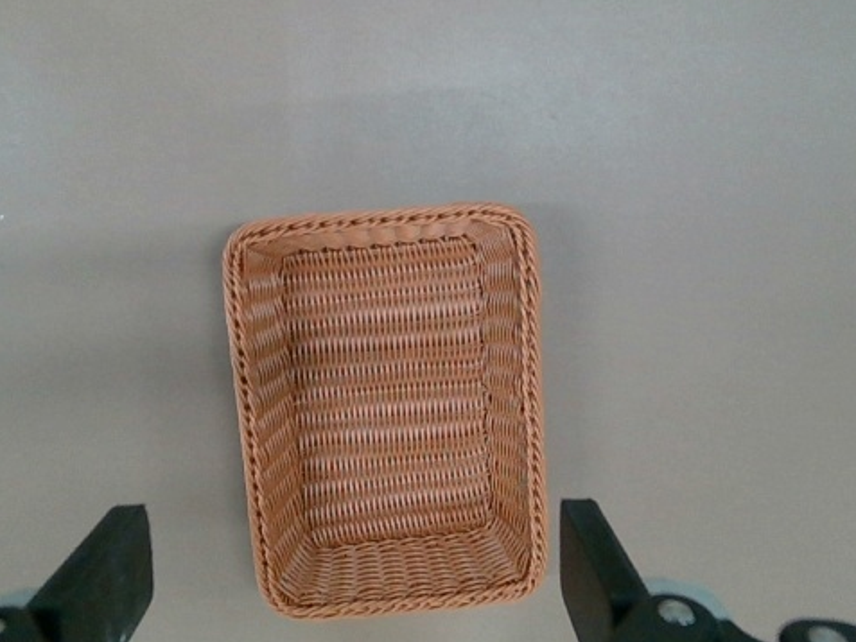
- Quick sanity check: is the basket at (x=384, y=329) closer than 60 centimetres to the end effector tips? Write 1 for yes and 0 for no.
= 1
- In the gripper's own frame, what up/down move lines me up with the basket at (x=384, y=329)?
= down 5.0 centimetres
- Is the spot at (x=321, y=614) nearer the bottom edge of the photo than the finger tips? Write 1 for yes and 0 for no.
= 1
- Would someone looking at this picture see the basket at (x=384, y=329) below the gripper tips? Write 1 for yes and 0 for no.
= 0
